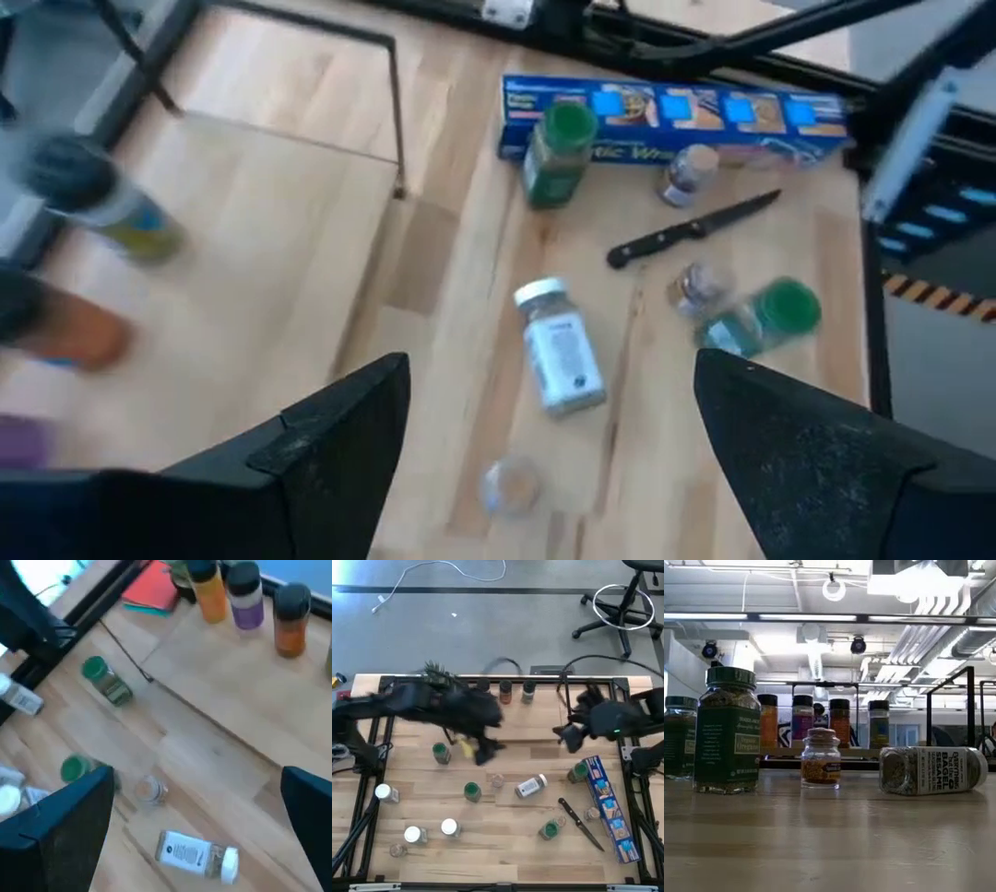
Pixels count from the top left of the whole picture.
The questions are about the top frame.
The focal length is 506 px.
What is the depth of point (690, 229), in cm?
48.8
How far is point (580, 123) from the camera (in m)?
0.393
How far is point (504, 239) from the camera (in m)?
0.470
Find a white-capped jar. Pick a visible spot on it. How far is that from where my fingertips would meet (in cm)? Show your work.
Where the fingertips would meet: pixel (547, 371), depth: about 11.0 cm
White-capped jar: pixel (556, 346), depth: about 39.4 cm
Ahead = object depth - fingertip depth = 39.4 - 11.0 = 28.4 cm
Right of the fingertips: about 3.3 cm
Down from the fingertips: about 2.9 cm
Distance = sqrt(ahead^2 + right^2 + down^2) = sqrt(28.4^2 + 3.3^2 + 2.9^2) = 28.7 cm
